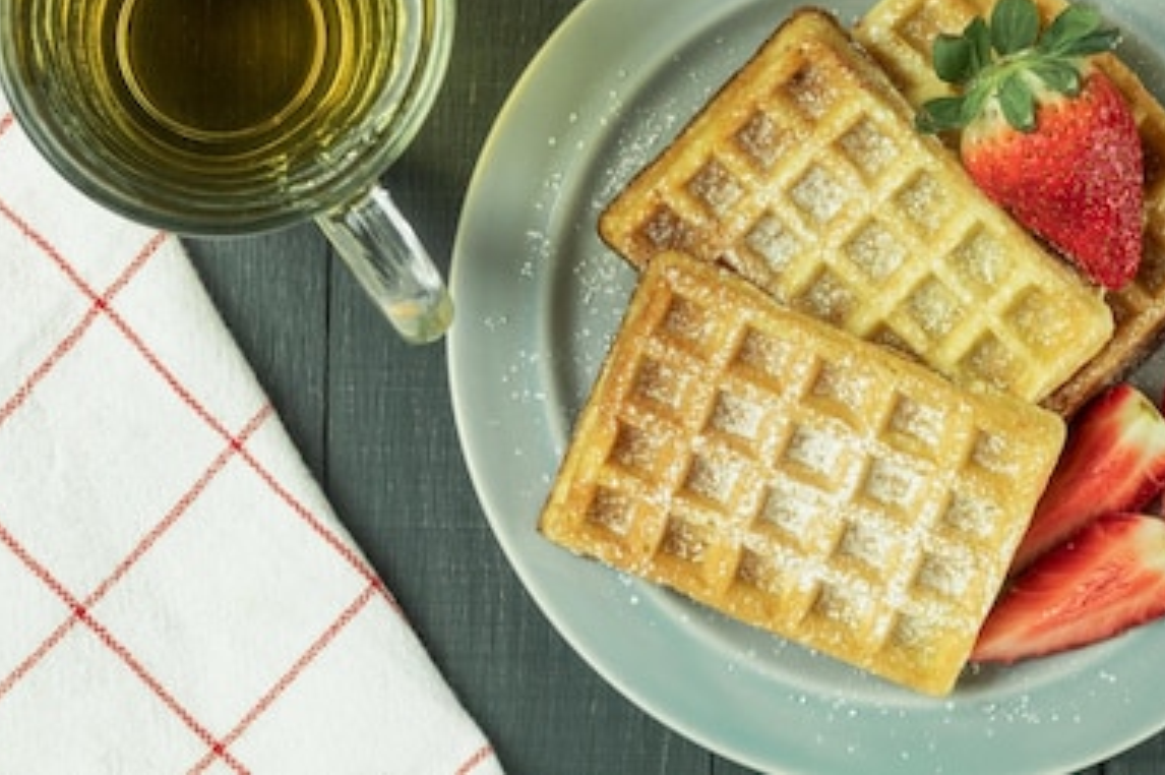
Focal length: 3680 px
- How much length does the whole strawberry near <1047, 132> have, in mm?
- 55 millimeters
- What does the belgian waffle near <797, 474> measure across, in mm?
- 56 millimeters
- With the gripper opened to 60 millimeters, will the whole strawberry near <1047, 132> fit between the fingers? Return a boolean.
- true
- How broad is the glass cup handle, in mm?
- 12 millimeters
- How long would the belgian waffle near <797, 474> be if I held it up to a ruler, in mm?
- 85 millimeters
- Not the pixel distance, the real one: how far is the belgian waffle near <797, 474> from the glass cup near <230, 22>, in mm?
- 137 millimeters
